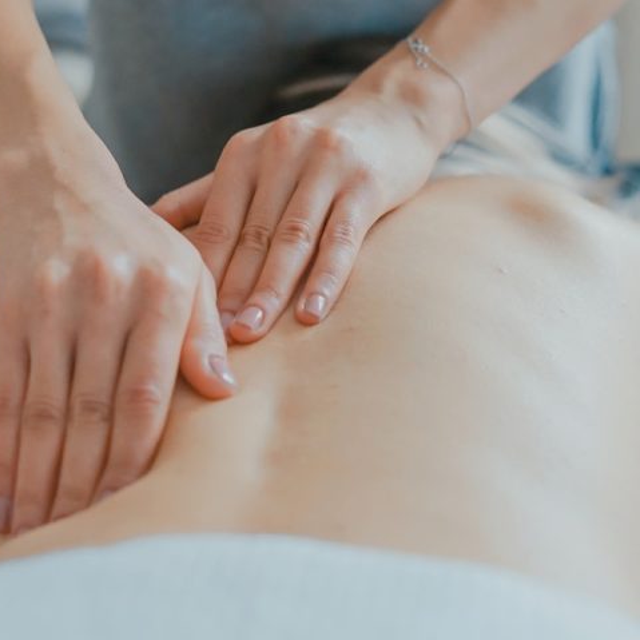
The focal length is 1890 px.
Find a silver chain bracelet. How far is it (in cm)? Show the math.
Position in the image: (429, 58)
Opposite edges: (410, 36), (472, 128)
Apparent size = sqrt((472 - 410)^2 + (128 - 36)^2) = 111 px
Actual size ≈ 6.0 cm
Depth = focal length * actual size / apparent size = 1890 * 6.0 / 111 = 102.2 cm
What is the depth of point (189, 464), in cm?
79.8
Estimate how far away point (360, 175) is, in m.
0.934
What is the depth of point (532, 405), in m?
0.817
